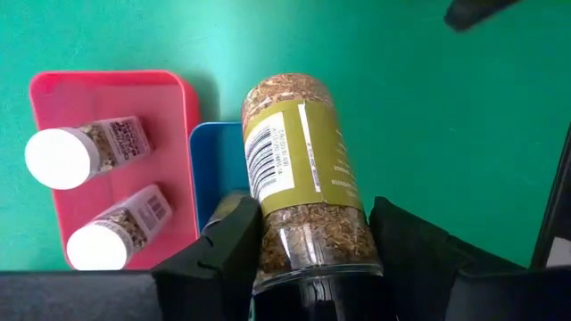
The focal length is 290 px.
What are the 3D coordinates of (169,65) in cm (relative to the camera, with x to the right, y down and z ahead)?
(-12.2, -10.0, 29.3)

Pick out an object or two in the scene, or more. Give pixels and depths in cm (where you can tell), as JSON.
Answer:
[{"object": "green label", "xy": [303, 169], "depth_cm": 9.6}, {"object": "pink tray", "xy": [117, 85]}]

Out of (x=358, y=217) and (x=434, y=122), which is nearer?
(x=358, y=217)

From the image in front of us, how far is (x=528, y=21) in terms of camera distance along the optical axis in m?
0.294

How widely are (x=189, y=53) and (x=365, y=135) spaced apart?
203 mm

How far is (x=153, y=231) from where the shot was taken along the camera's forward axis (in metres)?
0.267

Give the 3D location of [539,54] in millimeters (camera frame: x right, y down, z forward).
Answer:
(266, -115, 302)

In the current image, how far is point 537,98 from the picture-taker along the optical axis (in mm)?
314

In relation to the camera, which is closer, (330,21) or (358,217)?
(358,217)

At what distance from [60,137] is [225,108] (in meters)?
0.147

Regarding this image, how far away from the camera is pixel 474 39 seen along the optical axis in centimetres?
29.7

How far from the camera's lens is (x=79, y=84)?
260 millimetres

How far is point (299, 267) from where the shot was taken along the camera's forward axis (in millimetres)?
81

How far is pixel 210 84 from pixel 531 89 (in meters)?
0.346

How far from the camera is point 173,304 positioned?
0.039 metres

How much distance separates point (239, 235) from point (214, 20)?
0.271 metres

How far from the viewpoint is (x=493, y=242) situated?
1.183ft

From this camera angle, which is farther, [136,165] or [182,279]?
[136,165]
